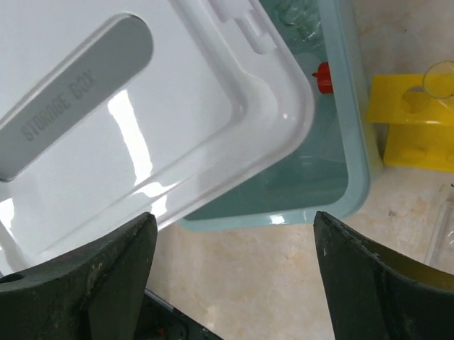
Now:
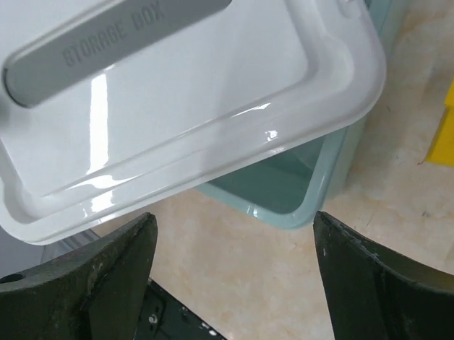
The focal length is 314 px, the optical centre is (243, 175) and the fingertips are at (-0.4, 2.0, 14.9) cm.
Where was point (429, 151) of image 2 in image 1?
[382, 157]
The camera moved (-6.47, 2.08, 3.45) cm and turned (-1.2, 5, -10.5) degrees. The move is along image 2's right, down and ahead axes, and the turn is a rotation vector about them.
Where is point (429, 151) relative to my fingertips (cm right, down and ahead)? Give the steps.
Same point in image 1: (382, 157)
Lens distortion: small
Corrected for the turn = (382, 157) rotated by (1.2, -5, 10.5) degrees = (352, 173)
Parallax in x = 352 - 429 = -77 px
Pixels from centre = 352 - 243 = 109 px
Depth = (focal length * move right - pixels from centre * move ahead) / parallax = (314 * (-6.47) - 109 * 3.45) / (-77) = (-2031.58 - 376.05) / (-77) = -2407.63 / (-77) = 31.3 cm
Right of the camera: about 18.7 cm
Down from the camera: about -2.4 cm
Offset = (right, down, depth) - fingertips = (18.7, -2.4, 31.3) - (-0.4, 2.0, 14.9) = (19.1, -4.4, 16.4) cm
Between the fingers? no
